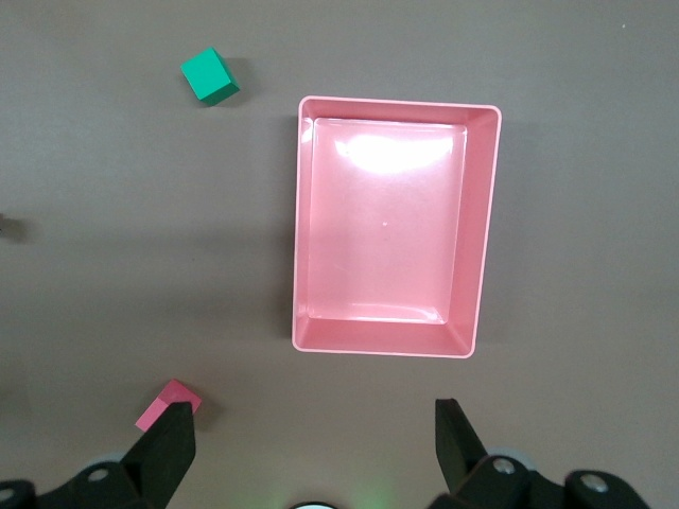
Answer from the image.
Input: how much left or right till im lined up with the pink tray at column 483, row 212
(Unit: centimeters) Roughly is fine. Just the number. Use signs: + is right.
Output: 19
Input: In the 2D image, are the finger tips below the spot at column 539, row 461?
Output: no
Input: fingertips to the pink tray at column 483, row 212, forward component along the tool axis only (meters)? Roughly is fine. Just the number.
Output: 0.37
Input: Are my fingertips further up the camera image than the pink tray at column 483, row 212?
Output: no
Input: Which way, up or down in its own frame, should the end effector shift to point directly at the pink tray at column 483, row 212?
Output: up
